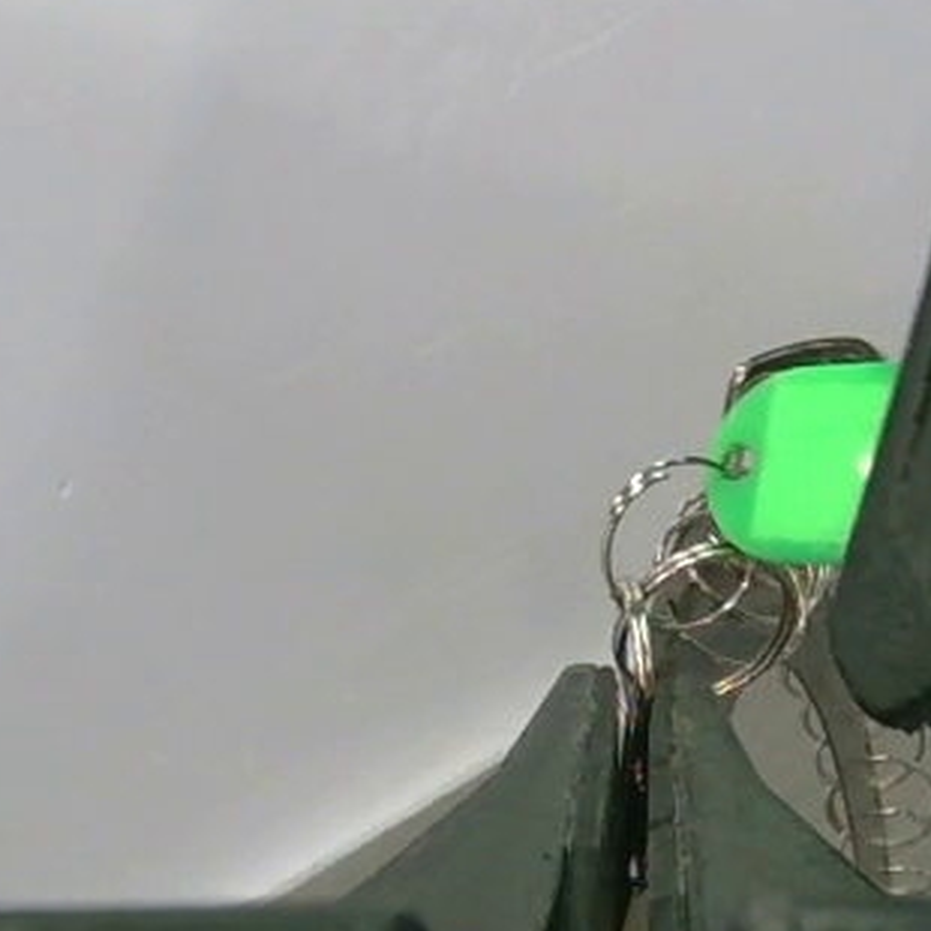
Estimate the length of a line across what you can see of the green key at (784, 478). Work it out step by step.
Real size ≈ 2.1 cm
Edges: (761, 560), (818, 367)
Size in the image = √((818 - 761)² + (560 - 367)²) = 201 px
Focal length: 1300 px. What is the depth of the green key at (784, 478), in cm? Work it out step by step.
Depth = focal length × real size / size in the image = 1300 × 2.1 / 201 = 13.6 cm
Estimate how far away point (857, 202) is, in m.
0.775
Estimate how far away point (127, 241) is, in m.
0.610
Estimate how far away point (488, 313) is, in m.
0.694
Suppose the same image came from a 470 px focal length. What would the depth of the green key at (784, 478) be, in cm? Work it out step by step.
Depth = focal length × real size / size in the image = 470 × 2.1 / 201 = 4.9 cm
